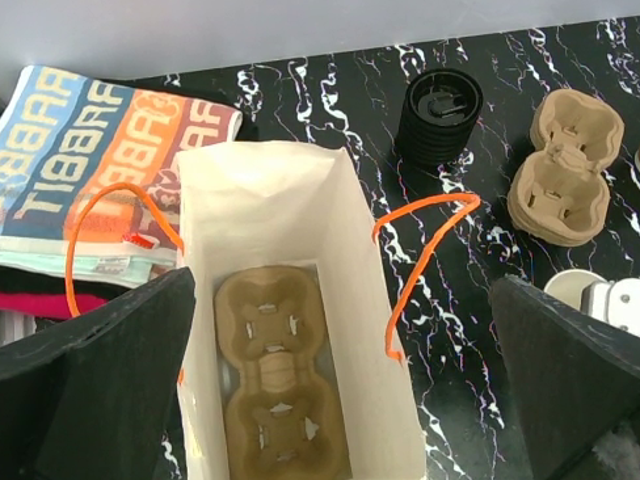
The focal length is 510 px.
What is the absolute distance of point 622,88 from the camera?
72.9 cm

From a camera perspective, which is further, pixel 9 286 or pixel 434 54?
pixel 434 54

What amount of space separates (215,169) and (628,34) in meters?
0.766

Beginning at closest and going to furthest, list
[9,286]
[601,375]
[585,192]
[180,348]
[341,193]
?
[601,375]
[180,348]
[341,193]
[9,286]
[585,192]

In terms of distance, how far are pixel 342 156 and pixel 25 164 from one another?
39.8 cm

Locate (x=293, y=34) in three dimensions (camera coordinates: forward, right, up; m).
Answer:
(0.673, -0.035, 0.274)

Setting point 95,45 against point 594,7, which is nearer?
point 95,45

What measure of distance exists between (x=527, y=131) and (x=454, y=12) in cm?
19.9

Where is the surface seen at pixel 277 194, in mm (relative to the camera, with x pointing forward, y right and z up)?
(385, -31, 34)

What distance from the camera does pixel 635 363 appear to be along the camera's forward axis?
8.0 cm

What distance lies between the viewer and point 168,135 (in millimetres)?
604

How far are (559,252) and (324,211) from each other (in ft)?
1.150

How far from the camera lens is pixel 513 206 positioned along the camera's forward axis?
1.882 ft

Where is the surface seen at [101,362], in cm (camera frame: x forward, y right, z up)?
(9.8, -4.0, -2.3)

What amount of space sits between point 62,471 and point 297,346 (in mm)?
443

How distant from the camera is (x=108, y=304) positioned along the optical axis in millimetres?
116

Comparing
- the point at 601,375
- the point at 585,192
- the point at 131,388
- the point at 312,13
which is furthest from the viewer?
the point at 312,13

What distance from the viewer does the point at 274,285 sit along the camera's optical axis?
0.541m

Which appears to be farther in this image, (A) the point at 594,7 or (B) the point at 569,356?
(A) the point at 594,7

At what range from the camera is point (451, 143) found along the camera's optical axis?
1.955ft

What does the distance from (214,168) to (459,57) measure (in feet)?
1.730

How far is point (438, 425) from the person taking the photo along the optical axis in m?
0.527

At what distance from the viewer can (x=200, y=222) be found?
1.331 ft
